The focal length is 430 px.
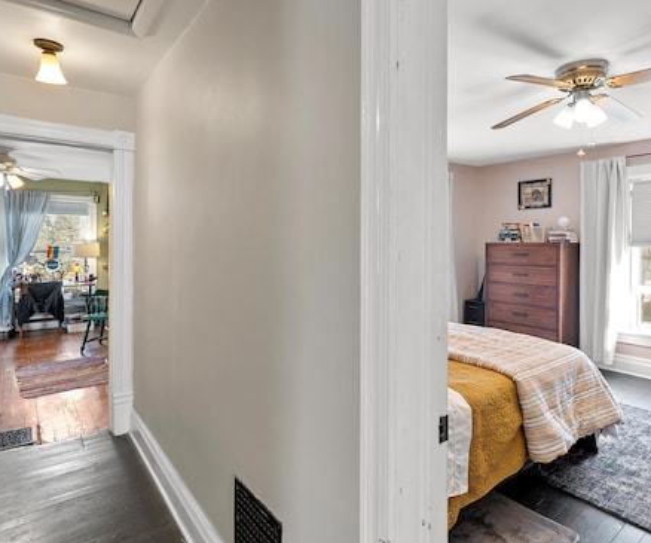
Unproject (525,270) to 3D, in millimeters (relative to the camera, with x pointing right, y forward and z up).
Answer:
(2205, 4471, 23)

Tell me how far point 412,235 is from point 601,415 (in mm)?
2340

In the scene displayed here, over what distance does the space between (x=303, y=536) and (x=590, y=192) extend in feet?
14.9

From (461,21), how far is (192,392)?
2125 mm

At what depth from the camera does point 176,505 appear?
86.0 inches

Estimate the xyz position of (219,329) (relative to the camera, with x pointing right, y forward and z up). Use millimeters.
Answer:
(-398, 1732, -219)

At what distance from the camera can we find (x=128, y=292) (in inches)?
121

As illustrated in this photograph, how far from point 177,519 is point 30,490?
0.93 m

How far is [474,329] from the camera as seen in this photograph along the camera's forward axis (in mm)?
3319

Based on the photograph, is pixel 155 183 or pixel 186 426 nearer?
pixel 186 426

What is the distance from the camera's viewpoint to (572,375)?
2.40 m

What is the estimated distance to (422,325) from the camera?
88cm

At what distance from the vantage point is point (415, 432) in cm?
88

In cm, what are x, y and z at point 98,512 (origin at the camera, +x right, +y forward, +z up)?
(-107, 227, -115)

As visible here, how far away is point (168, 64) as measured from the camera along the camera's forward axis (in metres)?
2.32

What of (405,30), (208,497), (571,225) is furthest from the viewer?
(571,225)

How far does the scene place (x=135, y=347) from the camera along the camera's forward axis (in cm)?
307

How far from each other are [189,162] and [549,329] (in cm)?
387

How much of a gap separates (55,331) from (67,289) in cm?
73

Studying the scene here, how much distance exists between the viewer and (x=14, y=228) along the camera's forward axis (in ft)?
22.9

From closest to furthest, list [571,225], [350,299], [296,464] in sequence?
[350,299] < [296,464] < [571,225]

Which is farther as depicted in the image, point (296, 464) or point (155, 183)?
point (155, 183)

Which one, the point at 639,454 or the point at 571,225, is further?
the point at 571,225
